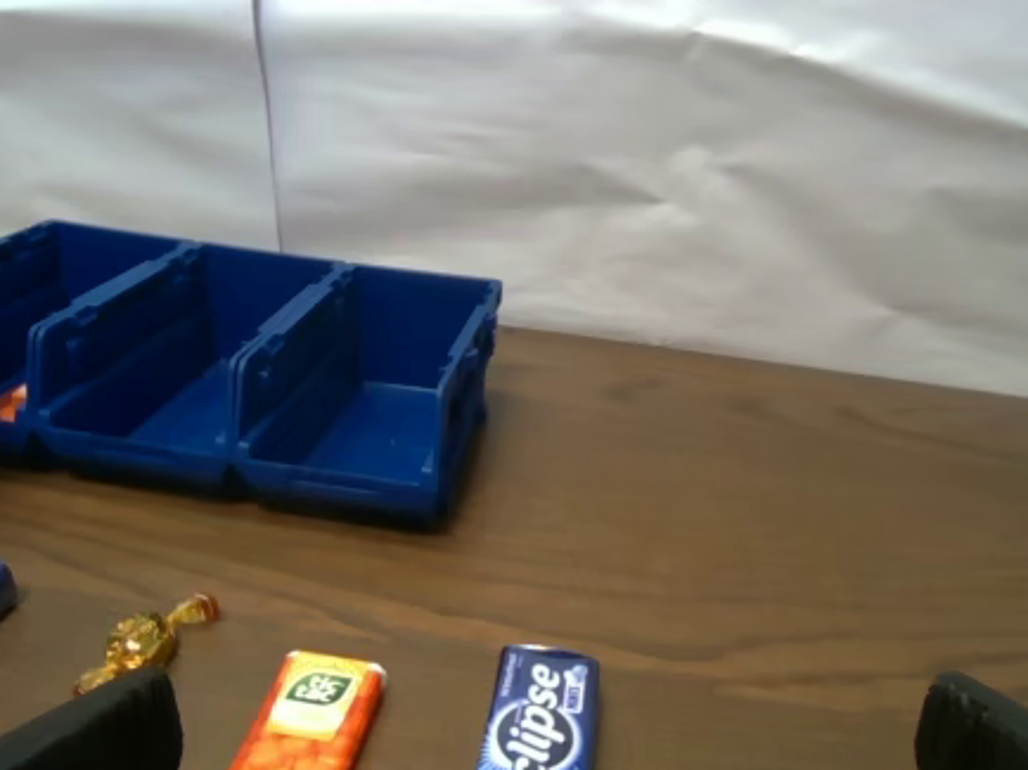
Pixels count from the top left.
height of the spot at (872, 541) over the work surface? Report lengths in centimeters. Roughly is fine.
Its height is 0 cm.
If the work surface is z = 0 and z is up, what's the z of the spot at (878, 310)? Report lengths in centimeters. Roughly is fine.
Its height is 6 cm.
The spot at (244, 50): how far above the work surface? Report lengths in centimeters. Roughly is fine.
Its height is 18 cm.
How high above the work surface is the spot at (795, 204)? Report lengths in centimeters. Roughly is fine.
Its height is 13 cm.
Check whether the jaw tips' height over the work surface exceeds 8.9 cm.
yes
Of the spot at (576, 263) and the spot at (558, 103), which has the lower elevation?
It's the spot at (576, 263).
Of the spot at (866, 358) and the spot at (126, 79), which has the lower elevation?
The spot at (866, 358) is lower.
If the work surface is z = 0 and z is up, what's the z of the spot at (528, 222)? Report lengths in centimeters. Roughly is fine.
It's 9 cm up.
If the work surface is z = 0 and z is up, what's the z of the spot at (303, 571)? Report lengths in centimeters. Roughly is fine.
Its height is 0 cm.
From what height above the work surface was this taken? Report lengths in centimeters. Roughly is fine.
It's 25 cm up.
